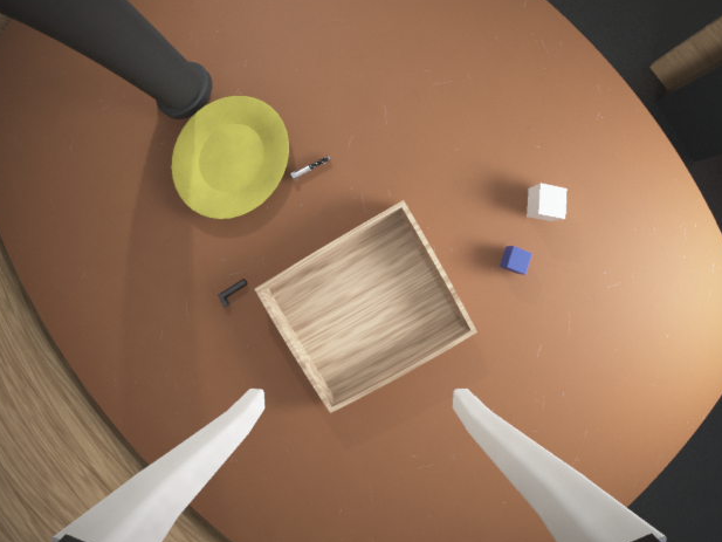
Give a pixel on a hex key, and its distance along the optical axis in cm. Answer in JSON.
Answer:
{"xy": [231, 292], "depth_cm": 46.0}

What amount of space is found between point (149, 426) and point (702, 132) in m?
1.824

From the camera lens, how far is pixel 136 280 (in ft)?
1.554

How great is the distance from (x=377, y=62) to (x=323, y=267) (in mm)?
292

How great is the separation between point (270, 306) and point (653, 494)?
1.841 metres

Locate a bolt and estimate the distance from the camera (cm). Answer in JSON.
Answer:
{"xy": [308, 169], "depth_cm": 44.8}

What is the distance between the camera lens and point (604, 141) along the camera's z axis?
1.443 feet

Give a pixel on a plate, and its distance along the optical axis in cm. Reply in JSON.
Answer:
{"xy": [229, 157], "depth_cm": 45.7}

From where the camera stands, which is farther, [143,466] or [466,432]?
[143,466]

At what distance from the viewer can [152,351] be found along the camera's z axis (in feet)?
1.565

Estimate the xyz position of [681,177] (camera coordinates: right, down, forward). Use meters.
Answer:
(0.541, -0.159, 0.435)

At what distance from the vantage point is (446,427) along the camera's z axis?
46.5 cm

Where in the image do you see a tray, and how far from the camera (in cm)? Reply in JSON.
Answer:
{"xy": [366, 308], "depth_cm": 45.9}

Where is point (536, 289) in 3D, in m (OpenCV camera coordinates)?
(0.236, 0.025, 0.453)

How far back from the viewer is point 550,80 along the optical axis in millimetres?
440

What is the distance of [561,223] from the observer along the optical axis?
0.448m

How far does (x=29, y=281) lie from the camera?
19.06 inches

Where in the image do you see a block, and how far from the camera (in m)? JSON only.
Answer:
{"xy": [515, 260], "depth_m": 0.425}

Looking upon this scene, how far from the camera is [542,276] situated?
0.452m

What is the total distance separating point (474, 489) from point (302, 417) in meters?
0.285

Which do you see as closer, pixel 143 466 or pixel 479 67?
pixel 479 67

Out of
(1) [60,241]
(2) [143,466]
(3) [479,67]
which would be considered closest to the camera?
(3) [479,67]
